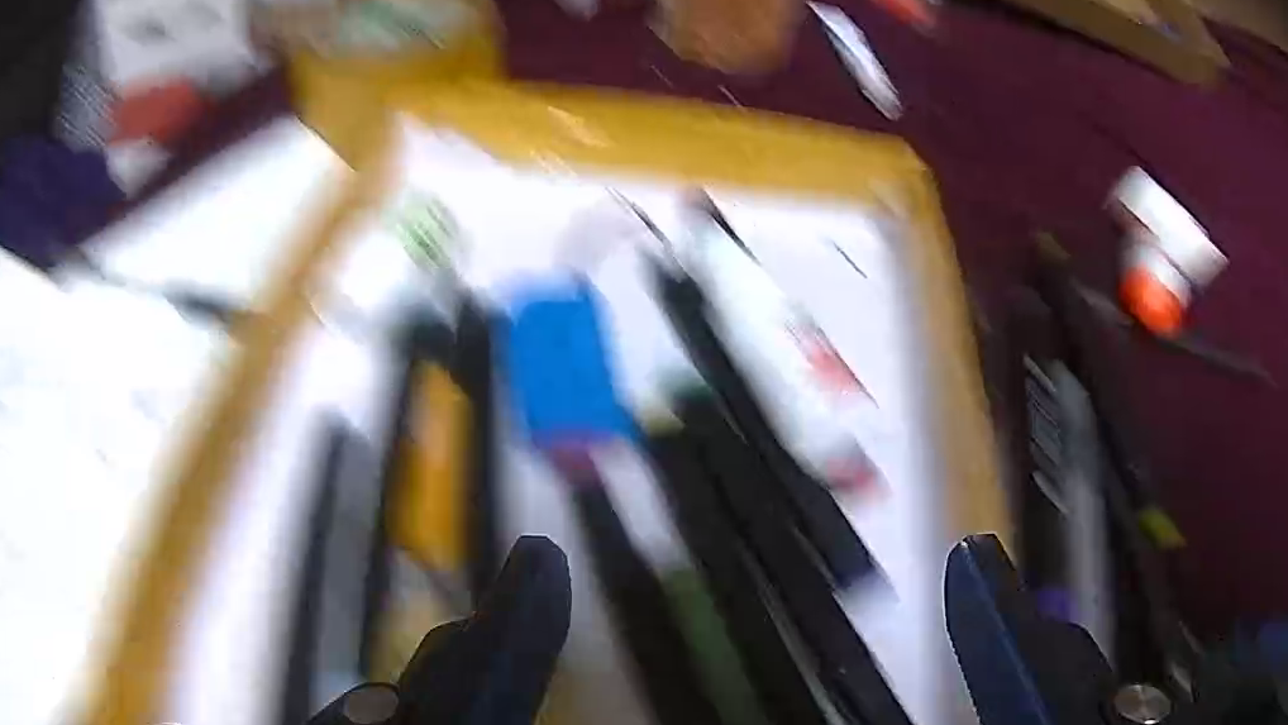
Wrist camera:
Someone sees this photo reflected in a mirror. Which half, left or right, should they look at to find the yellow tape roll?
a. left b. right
b.
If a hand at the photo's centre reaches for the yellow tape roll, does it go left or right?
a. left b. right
a.
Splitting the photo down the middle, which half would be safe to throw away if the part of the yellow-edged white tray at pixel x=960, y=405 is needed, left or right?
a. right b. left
b.
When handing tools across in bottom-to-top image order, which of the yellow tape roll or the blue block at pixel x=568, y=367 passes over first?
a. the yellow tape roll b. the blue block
b.
